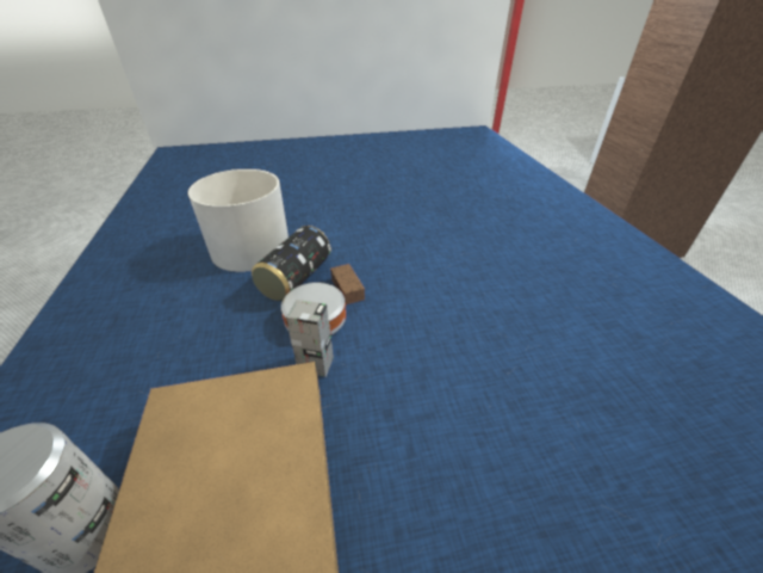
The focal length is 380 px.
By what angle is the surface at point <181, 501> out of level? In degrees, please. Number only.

0

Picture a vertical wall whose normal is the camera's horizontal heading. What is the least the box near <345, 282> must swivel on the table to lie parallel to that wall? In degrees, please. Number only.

67

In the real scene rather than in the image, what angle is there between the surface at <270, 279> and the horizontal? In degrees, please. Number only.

90

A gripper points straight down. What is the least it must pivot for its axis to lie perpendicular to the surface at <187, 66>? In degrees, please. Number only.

90

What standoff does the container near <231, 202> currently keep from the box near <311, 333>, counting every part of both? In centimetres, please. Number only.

21

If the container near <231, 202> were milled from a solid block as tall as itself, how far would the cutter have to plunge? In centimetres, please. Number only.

11

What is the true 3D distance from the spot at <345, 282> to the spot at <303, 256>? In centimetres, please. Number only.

7

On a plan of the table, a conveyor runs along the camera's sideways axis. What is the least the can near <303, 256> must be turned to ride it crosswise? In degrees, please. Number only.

24

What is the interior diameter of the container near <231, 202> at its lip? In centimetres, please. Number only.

13

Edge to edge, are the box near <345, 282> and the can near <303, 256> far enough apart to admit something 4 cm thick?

nope

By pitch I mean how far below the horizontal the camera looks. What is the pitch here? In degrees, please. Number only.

39

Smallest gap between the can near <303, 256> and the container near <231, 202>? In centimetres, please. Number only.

2

